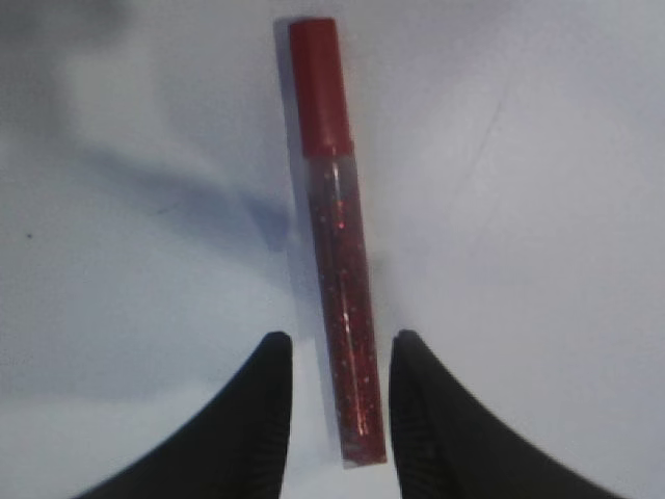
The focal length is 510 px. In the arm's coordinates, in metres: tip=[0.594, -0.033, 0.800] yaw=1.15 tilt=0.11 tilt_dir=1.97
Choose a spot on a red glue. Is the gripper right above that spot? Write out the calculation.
Red glue: at (336, 239)
Going straight down, the gripper lands at: (335, 321)
Offset right in the image ≈ 0.000 m
Offset up in the image ≈ 0.024 m
Image right, in the arm's axes = (cos(yaw), sin(yaw)) = (cos(1.15), sin(1.15)) = (0.408, 0.913)
Image up, in the arm's axes = (-sin(yaw), cos(yaw)) = (-0.913, 0.408)
Move = offset right * image right + offset up * image up = 0.000 * (0.408, 0.913) + 0.024 * (-0.913, 0.408) = (-0.022, 0.010) m
New position = tip + move = (0.594, -0.033) + (-0.022, 0.010) = (0.572, -0.023) m
Length of the move = sqrt((-0.022)^2 + 0.010^2) = 0.024 m
Lined up (within 0.02 m)? 0.024 >= 0.02, so no
